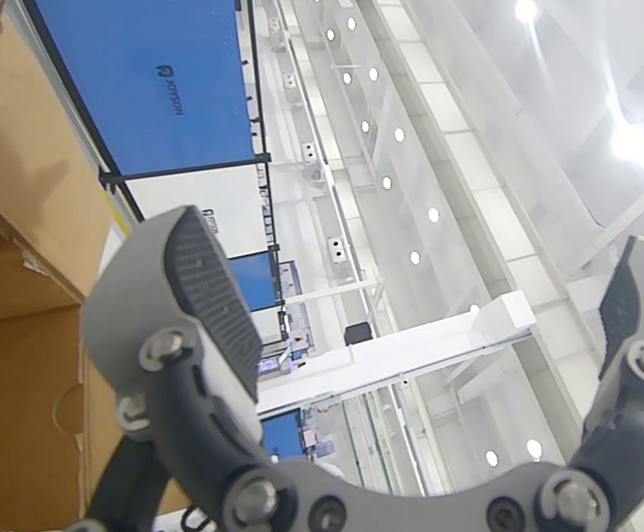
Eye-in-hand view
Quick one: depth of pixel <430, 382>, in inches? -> Around 295.2 in.
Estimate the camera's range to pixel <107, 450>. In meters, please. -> Around 0.480 m.
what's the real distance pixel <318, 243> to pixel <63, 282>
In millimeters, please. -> Around 7183 mm.
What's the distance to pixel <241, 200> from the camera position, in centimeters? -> Around 372.2 cm.
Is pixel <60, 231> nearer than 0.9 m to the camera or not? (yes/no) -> Yes.
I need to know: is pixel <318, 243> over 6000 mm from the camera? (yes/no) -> Yes.
